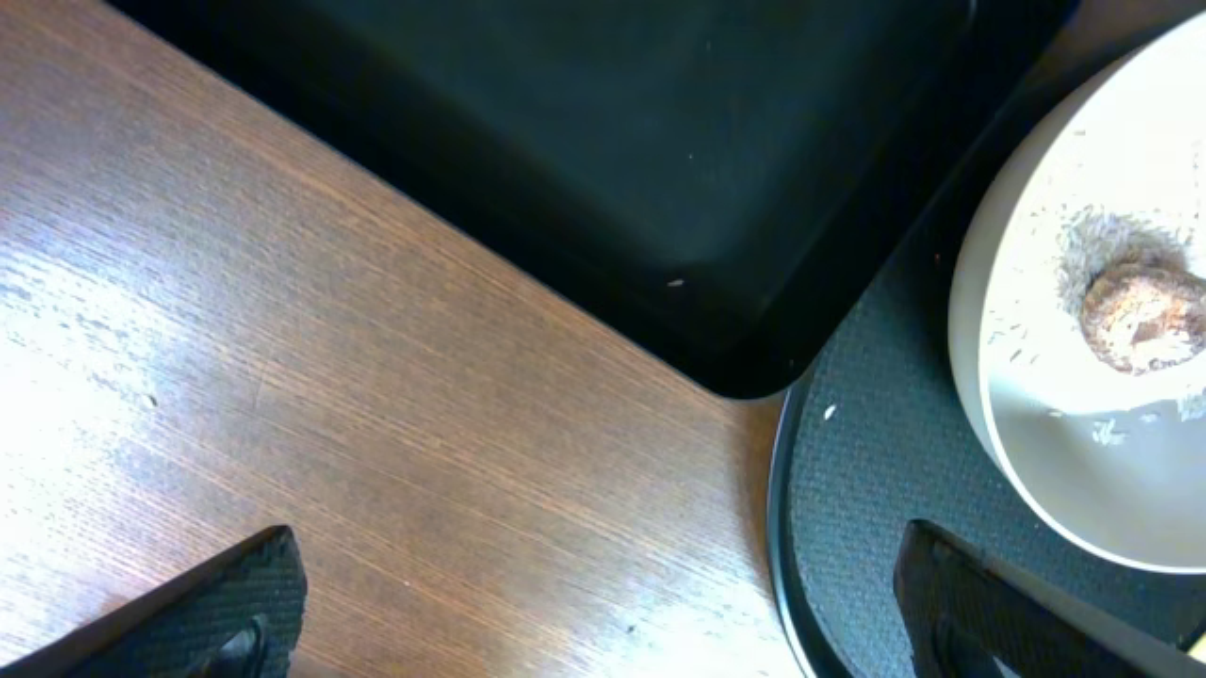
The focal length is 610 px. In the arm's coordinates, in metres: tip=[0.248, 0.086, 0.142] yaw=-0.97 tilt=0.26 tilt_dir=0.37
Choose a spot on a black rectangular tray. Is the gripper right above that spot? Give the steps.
Black rectangular tray: pixel (692, 151)
Going straight down, the gripper lands at: (580, 347)
Offset right in the picture ≈ 0.043 m
Offset up in the picture ≈ 0.076 m
Picture right, in the arm's axes = (cos(yaw), sin(yaw)) = (cos(-0.97), sin(-0.97)) = (0.565, -0.825)
Picture up, in the arm's axes = (-sin(yaw), cos(yaw)) = (0.825, 0.565)
Move = offset right × picture right + offset up × picture up = 0.043 × (0.565, -0.825) + 0.076 × (0.825, 0.565) = (0.087, 0.007) m
New position = tip + move = (0.248, 0.086) + (0.087, 0.007) = (0.335, 0.093) m
Distance to move = √(0.087² + 0.007²) = 0.087 m
Lined up (within 0.02 m)? 0.087 ≥ 0.02, so no
